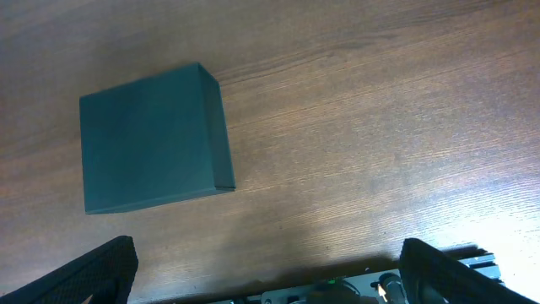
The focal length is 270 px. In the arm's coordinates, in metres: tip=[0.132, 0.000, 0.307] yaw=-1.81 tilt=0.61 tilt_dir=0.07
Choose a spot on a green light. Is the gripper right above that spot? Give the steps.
Green light: pixel (332, 281)
Spot straight below the gripper: (312, 206)
Gap right in the picture ≈ 0.026 m
Gap up in the picture ≈ -0.097 m
Picture right, in the arm's axes = (cos(yaw), sin(yaw)) = (cos(-1.81), sin(-1.81)) = (-0.237, -0.972)
Picture up, in the arm's axes = (-sin(yaw), cos(yaw)) = (0.972, -0.237)
Move = gap right × picture right + gap up × picture up = 0.026 × (-0.237, -0.972) + (-0.097) × (0.972, -0.237) = (-0.100, -0.002) m
Goal = tip + move = (0.132, 0.000) + (-0.100, -0.002) = (0.032, -0.002) m
Length of the move = √((-0.100)² + (-0.002)²) = 0.100 m
Lined up (within 0.02 m)? 0.100 ≥ 0.02, so no
